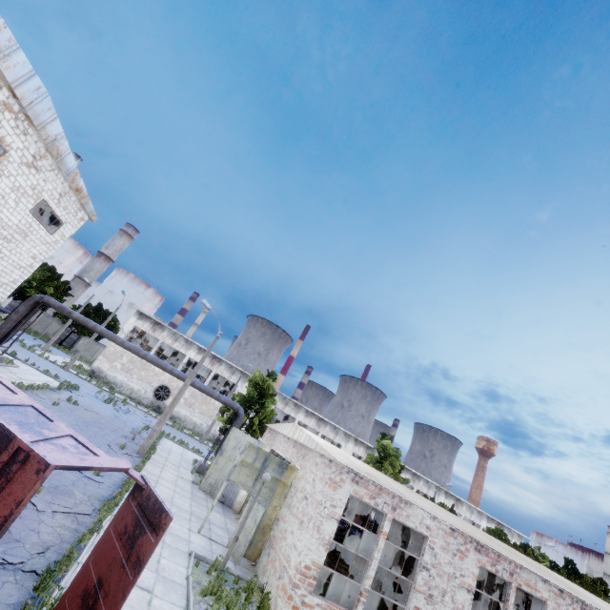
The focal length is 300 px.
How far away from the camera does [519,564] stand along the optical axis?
12398 millimetres

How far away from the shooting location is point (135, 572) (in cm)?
419

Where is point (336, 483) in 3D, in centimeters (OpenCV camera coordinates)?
(115, 643, 1097)

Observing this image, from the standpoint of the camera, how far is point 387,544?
47.0 ft

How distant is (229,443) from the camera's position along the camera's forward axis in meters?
19.1

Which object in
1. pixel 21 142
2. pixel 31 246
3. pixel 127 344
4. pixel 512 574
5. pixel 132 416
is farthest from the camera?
pixel 132 416

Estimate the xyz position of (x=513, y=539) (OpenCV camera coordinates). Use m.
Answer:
(34.76, 39.21, 50.91)

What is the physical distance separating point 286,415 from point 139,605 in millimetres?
52496

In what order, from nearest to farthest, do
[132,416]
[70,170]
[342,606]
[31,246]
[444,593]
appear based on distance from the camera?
[342,606]
[444,593]
[70,170]
[31,246]
[132,416]

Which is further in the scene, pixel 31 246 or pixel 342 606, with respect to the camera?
pixel 31 246

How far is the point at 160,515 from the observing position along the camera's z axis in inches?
180

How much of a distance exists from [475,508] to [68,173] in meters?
66.7

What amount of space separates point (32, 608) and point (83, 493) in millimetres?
6051

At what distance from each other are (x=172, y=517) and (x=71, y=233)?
22.6 meters

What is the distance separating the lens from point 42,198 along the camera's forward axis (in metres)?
16.7

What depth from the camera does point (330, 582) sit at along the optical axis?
11180 millimetres

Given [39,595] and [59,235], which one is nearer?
[39,595]

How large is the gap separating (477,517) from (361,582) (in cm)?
5344

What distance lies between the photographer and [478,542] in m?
12.2

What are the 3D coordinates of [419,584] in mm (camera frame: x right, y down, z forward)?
(4148, 10103, 11016)

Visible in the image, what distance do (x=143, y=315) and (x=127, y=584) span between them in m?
42.0

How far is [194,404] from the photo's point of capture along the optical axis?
133ft

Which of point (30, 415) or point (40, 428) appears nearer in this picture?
point (40, 428)
